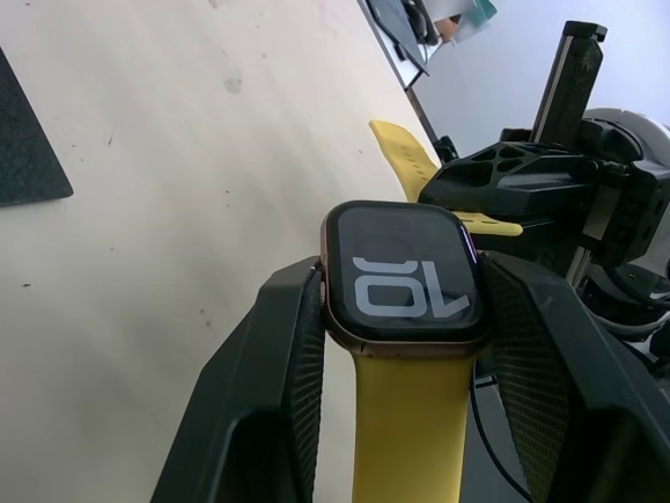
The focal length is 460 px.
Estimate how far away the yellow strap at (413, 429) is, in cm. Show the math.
True size ~ 2.2 cm
Edges: (355, 428), (464, 430)
Size in the image = sqrt((464 - 355)**2 + (430 - 428)**2) = 109 px
Distance from the camera = focal length * true size / size in the image = 460 * 2.2 / 109 = 9.3 cm
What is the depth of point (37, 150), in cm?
13.0
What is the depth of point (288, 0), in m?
0.353
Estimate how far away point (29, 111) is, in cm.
13.2
